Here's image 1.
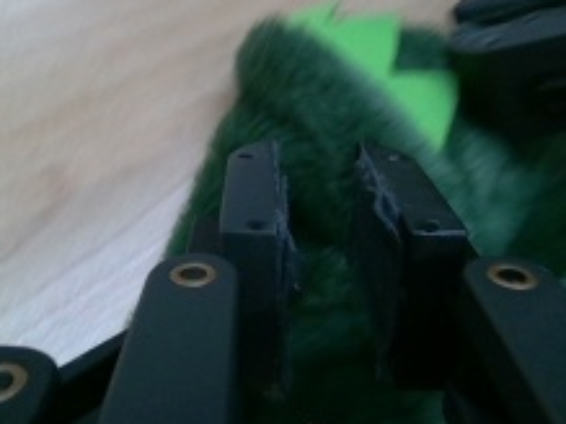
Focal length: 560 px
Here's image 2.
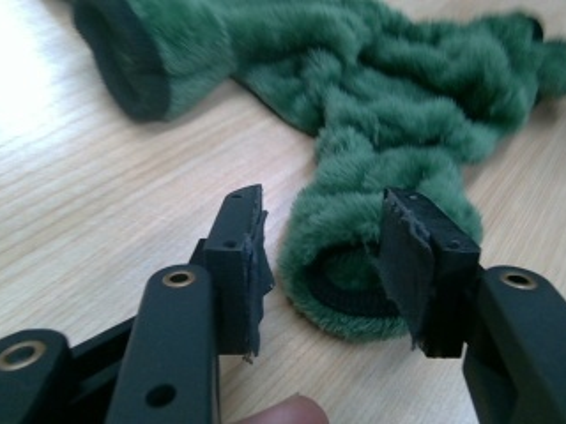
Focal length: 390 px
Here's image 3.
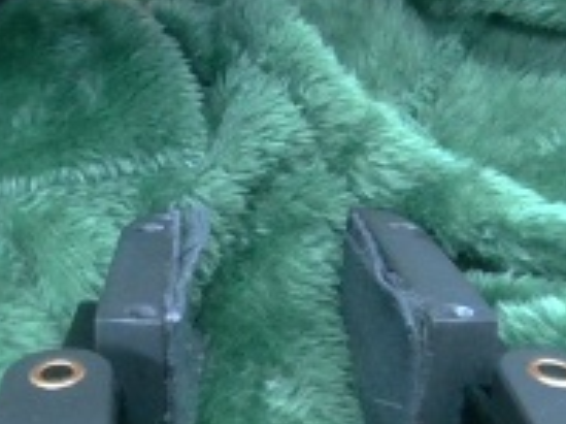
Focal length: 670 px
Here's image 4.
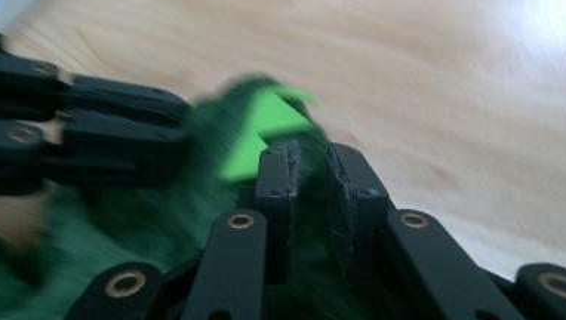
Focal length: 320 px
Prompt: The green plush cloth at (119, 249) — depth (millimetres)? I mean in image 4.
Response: 98

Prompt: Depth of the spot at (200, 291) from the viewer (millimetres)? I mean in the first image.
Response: 67

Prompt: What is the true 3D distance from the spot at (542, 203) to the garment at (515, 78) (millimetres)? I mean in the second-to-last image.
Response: 38

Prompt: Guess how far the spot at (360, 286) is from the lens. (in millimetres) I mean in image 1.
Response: 93

